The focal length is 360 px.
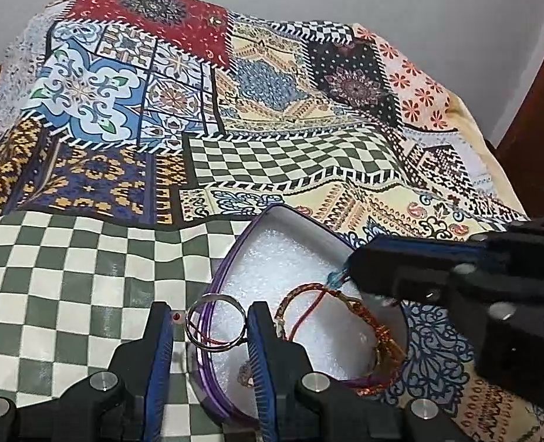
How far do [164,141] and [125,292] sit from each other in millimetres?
192

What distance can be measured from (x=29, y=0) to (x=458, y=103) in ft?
4.29

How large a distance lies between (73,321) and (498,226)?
365 mm

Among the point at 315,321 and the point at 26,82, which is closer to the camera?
the point at 315,321

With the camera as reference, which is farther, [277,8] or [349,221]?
[277,8]

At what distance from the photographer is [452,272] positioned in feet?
0.33

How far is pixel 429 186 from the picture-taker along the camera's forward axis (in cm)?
35.3

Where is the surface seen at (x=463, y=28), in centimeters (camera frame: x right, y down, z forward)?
(95.3, -89.1, 136.2)

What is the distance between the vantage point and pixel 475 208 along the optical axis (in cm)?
34.7

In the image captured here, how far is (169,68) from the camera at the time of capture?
385 mm

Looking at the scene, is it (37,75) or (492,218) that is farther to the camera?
(492,218)

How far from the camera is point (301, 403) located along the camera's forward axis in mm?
76

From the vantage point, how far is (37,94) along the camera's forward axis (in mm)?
246

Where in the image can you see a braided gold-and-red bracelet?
[372, 320]

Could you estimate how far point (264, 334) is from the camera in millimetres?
102

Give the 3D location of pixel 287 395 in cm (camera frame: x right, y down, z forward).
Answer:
(0.5, 4.1, 7.8)

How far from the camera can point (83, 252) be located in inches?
6.09

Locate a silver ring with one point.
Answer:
[213,330]

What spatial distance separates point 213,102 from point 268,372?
0.37m
